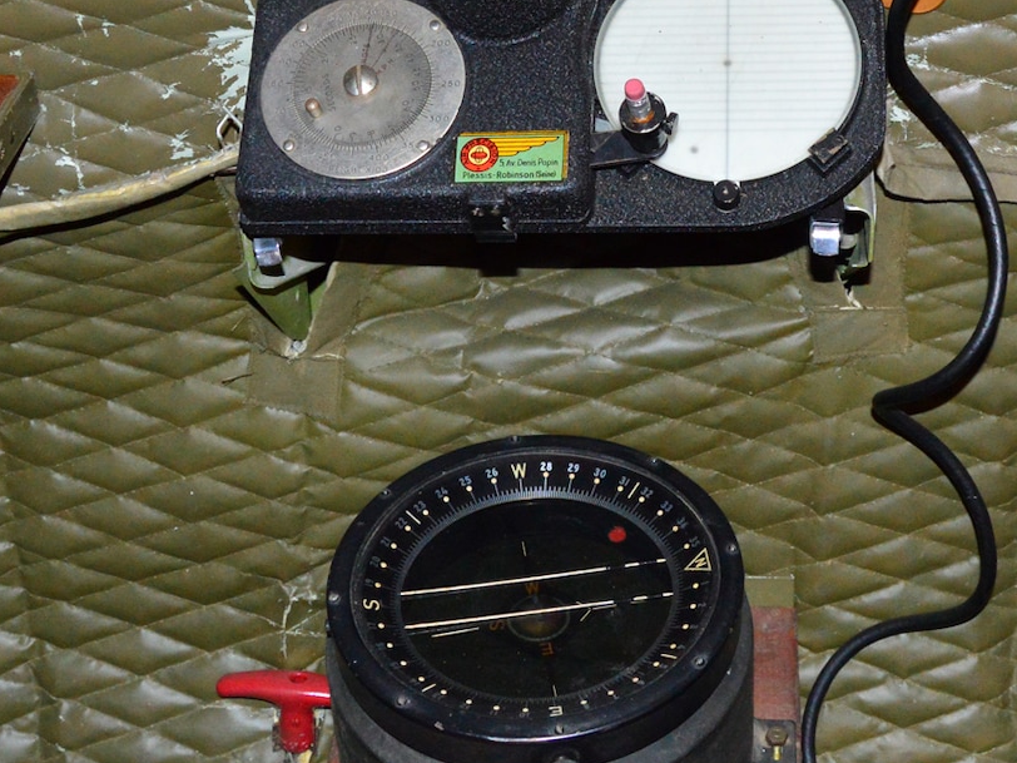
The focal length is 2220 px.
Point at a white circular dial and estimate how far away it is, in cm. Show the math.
Pixel: (734, 59)
Endpoints: (604, 19), (857, 97)
Size in the image = sqrt((857 - 604)^2 + (97 - 19)^2) = 265 px
Physical size: about 10.8 cm
Distance = focal length * physical size / size in the image = 2220 * 10.8 / 265 = 90.5 cm
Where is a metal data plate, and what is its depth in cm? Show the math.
Pixel: (361, 87)
Endpoints: (268, 127), (459, 46)
Size in the image = sqrt((459 - 268)^2 + (127 - 46)^2) = 207 px
Physical size: about 8.2 cm
Distance = focal length * physical size / size in the image = 2220 * 8.2 / 207 = 87.9 cm
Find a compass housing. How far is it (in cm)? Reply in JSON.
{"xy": [539, 680], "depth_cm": 88.8}
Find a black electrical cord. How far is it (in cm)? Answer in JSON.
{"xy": [960, 367], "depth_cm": 98.4}
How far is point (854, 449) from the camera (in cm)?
108.1
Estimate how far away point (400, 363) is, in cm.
107.1
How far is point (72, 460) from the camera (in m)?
1.096
